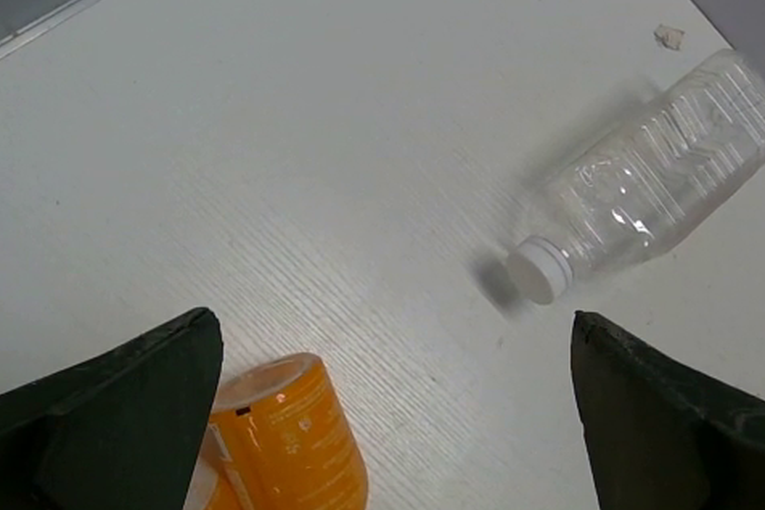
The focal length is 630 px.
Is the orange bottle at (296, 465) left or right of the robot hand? Left
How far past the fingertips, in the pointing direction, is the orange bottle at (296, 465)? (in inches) 1.0 inches
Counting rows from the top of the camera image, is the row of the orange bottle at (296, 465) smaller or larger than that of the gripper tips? Larger
